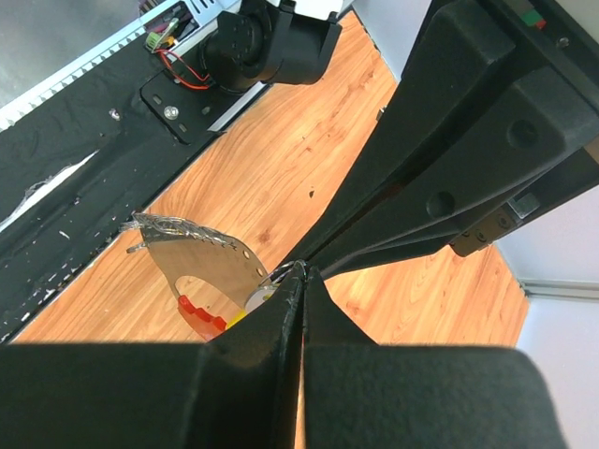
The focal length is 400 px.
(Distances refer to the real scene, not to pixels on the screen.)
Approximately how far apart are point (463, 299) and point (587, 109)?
0.674m

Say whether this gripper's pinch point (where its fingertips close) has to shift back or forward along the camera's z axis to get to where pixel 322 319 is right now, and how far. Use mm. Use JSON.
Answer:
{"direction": "back", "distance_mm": 57}

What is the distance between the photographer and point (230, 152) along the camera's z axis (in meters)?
0.452

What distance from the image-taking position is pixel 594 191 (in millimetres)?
640

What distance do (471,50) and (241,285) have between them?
14.0cm

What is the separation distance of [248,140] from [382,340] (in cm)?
33.7

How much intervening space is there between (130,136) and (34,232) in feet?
0.384

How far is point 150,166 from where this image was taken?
399mm

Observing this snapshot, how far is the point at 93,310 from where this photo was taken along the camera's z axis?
36.4cm

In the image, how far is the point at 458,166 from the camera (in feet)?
0.376

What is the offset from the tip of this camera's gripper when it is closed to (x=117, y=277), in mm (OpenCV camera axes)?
(-168, 30, 228)

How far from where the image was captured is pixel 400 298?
604 millimetres

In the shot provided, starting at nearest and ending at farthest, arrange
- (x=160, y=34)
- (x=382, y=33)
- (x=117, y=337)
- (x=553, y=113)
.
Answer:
1. (x=553, y=113)
2. (x=117, y=337)
3. (x=160, y=34)
4. (x=382, y=33)

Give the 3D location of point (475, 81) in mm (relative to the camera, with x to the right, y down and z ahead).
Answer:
(46, -37, 102)

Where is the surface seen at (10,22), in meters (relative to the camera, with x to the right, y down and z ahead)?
(-0.235, -0.165, 0.338)

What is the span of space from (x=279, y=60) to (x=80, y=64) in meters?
0.182

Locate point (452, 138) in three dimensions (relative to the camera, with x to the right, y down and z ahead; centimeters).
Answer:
(4.7, -2.6, 12.1)

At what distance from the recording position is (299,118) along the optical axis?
0.511 meters

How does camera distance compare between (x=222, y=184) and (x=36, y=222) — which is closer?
(x=36, y=222)

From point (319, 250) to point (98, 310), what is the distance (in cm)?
28.9

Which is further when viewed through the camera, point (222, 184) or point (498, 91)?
point (222, 184)

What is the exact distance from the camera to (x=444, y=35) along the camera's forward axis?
4.07 inches

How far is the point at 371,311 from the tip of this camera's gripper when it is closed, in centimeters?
44.1

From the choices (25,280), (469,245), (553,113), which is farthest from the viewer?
(25,280)

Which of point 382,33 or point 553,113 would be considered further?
point 382,33

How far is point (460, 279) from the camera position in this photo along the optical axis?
27.68 inches

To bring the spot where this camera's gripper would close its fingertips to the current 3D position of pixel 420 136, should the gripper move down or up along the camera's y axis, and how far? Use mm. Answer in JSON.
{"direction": "up", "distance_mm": 45}
